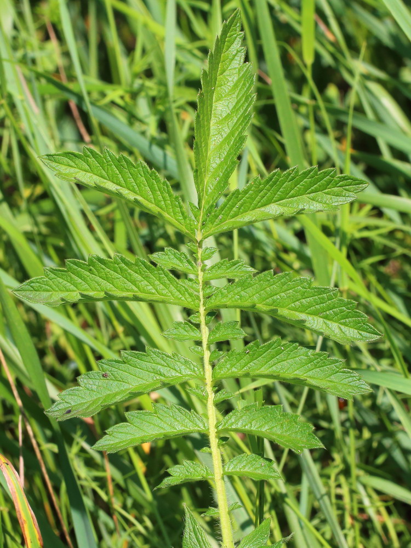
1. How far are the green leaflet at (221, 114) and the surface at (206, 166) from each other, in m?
0.013 m
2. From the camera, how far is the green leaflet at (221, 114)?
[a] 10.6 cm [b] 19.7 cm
b
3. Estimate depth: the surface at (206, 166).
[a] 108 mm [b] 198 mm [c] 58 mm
b
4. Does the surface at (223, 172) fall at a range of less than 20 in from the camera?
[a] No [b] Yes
b
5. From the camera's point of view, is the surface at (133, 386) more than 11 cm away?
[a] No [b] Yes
b
